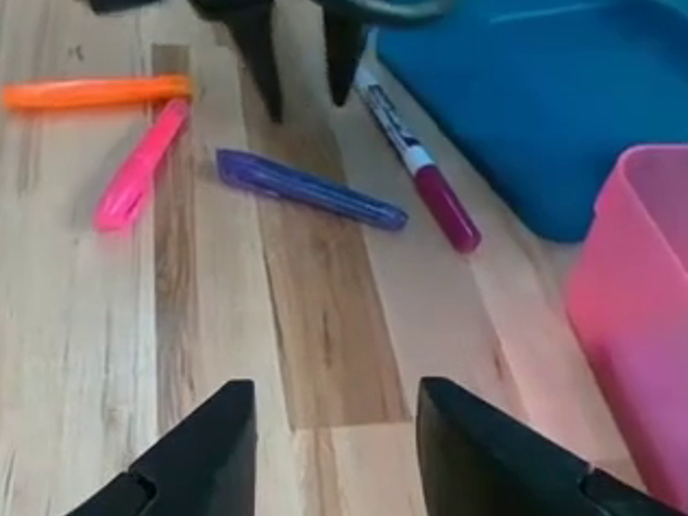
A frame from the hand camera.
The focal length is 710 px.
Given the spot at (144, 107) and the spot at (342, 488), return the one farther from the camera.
spot at (144, 107)
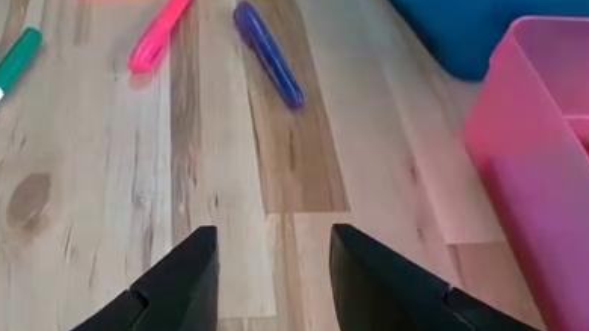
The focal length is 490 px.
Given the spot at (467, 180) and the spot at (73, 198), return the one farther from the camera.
spot at (467, 180)
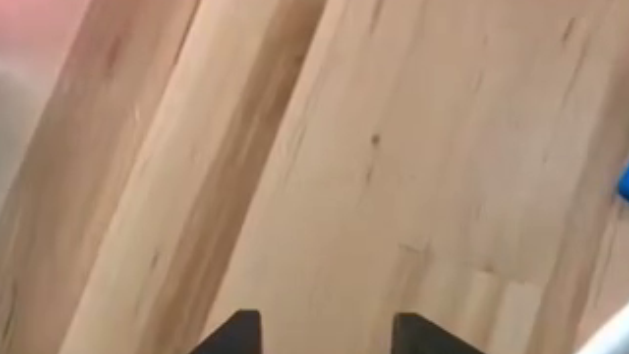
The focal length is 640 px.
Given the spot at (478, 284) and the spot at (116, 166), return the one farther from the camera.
spot at (116, 166)
